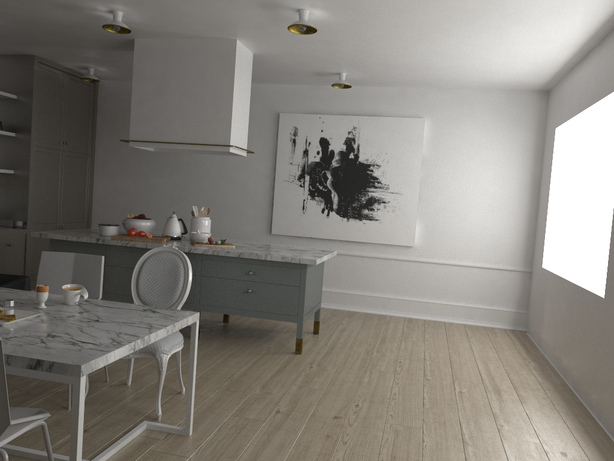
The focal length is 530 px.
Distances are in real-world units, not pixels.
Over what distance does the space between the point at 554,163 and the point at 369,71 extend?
1.87 m

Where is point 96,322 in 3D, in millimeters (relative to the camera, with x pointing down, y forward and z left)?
(373, 2153, 853)

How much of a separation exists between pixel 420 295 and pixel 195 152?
8.85 feet

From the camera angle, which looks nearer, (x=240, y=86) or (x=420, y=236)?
(x=240, y=86)

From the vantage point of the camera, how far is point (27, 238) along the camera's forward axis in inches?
211

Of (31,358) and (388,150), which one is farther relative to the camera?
(388,150)

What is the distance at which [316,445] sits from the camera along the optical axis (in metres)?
2.49

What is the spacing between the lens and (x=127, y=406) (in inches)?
109

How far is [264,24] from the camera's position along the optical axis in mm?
3817

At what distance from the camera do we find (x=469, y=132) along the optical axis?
17.7 ft

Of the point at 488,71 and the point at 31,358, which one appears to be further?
the point at 488,71

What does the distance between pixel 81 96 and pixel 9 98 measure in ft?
2.80

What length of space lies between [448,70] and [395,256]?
1932 mm

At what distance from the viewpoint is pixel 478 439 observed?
2678mm

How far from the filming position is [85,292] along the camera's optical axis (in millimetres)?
2424

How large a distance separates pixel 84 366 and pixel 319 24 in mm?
2917

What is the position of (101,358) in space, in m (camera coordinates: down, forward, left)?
(0.41, 1.73, 0.67)

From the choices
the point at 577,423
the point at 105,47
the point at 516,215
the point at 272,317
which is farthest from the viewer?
the point at 516,215

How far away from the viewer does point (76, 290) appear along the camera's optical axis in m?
2.42

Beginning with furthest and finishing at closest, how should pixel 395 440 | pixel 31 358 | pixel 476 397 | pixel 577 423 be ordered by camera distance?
pixel 476 397 → pixel 577 423 → pixel 395 440 → pixel 31 358

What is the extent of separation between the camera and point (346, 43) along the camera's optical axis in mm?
4133

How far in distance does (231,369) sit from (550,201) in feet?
10.6

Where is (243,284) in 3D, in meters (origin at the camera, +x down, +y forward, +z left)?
(0.41, 4.00, 0.48)
